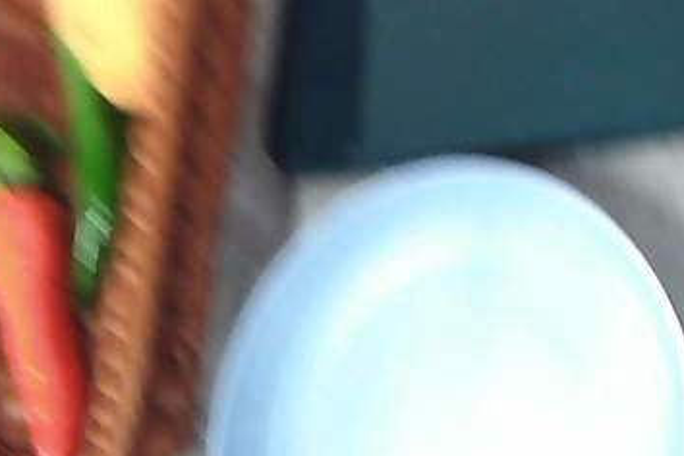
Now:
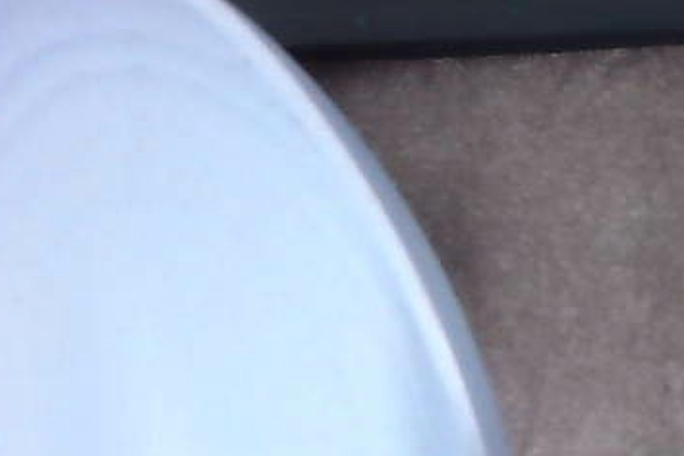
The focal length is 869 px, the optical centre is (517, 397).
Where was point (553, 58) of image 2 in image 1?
[677, 144]
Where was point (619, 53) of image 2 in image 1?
out of view
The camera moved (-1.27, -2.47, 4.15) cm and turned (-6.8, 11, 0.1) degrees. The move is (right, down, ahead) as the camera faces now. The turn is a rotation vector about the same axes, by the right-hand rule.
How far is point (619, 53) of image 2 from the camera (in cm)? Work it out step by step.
Match in image 1: out of view, so can't triangulate
Depth by eye ≈ 24.0 cm
